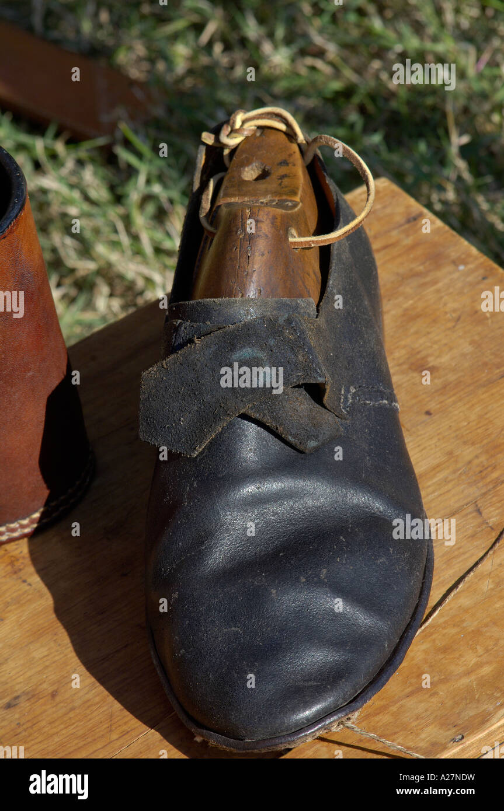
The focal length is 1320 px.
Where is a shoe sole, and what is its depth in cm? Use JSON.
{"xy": [325, 720], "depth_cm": 47.1}
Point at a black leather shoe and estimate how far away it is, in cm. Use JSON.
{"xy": [277, 473], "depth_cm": 50.0}
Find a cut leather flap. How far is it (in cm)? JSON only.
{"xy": [237, 385], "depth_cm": 49.1}
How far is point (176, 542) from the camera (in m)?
0.50
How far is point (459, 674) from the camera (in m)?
0.52
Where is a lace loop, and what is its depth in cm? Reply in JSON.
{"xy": [308, 153], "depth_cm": 57.7}
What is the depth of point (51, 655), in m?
0.55
